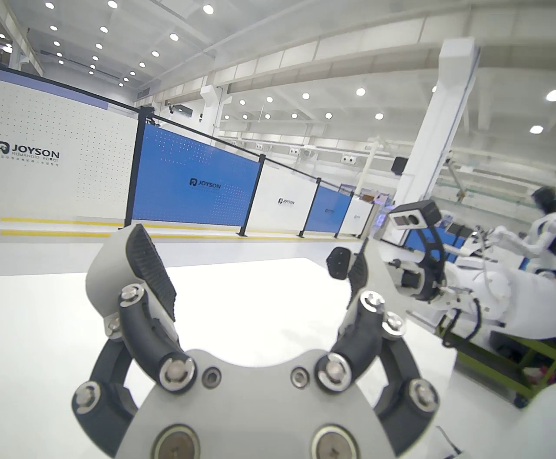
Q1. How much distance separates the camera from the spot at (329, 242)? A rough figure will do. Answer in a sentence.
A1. It's roughly 421cm from the lens.

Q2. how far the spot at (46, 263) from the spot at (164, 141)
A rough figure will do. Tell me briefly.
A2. Looks like 134cm.

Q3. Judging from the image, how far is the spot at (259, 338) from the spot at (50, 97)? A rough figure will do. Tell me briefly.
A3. Estimated: 211cm.

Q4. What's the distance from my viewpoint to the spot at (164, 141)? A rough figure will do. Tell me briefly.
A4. 192cm from the camera.

